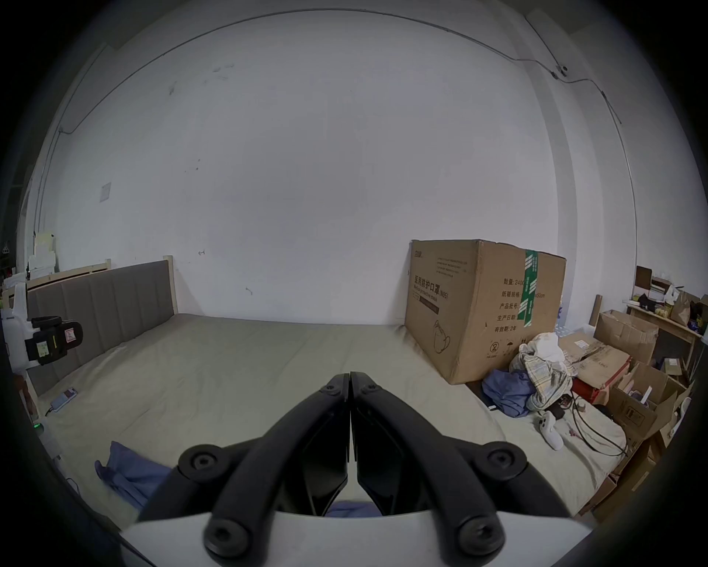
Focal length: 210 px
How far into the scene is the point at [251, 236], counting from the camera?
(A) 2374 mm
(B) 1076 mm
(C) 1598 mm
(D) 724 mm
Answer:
B
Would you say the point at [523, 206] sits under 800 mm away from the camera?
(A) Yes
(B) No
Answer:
B
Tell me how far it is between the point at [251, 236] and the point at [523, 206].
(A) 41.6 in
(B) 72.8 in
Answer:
B
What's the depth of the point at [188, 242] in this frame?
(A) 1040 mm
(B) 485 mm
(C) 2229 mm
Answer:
A
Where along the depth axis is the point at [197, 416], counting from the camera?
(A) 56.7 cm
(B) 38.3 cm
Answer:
B
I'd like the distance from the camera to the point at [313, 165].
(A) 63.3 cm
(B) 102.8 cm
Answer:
B
